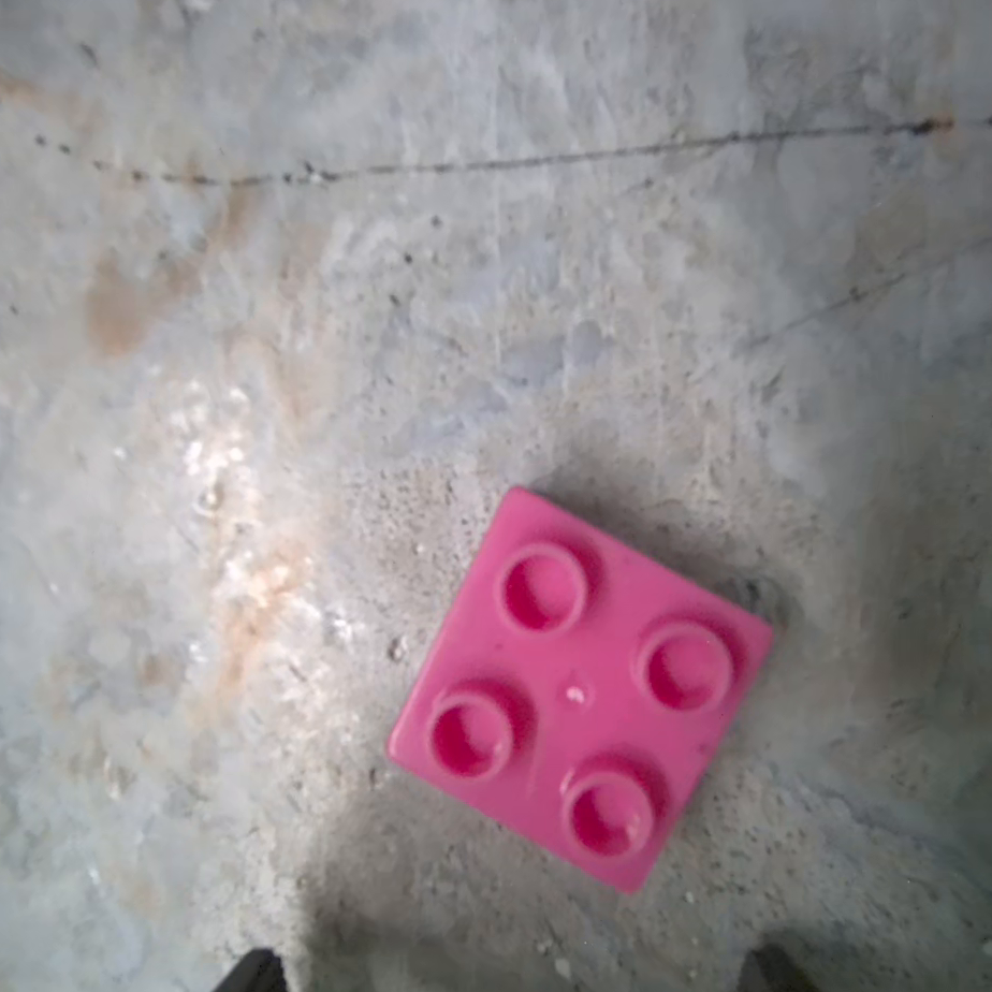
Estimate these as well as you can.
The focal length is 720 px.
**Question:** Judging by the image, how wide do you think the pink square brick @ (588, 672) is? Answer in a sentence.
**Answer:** It's about 1.3 inches across.

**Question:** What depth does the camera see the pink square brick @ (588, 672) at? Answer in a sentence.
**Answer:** The depth is 3.3 inches.

